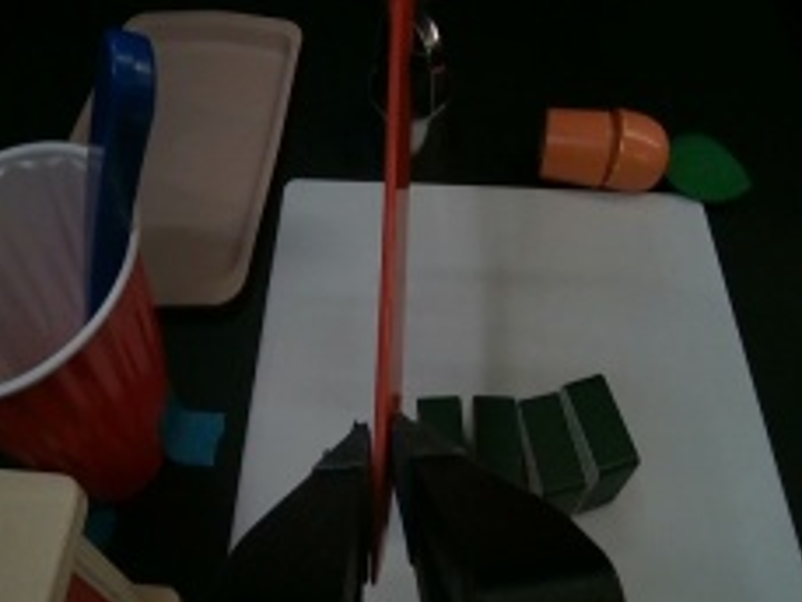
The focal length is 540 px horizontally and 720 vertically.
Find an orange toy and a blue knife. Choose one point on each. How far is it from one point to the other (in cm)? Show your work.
Orange toy: pixel (607, 148), depth ≈ 32.9 cm
Blue knife: pixel (120, 134), depth ≈ 17.3 cm
Difference across the image ≈ 22.9 cm
Depth difference = 32.9 - 17.3 = 15.6 cm
Total distance = sqrt(difference across the image^2 + depth difference^2) = sqrt(22.9^2 + 15.6^2) = 27.7 cm
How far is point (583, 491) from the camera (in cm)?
22.8
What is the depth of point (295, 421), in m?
0.280
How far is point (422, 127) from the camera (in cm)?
34.6
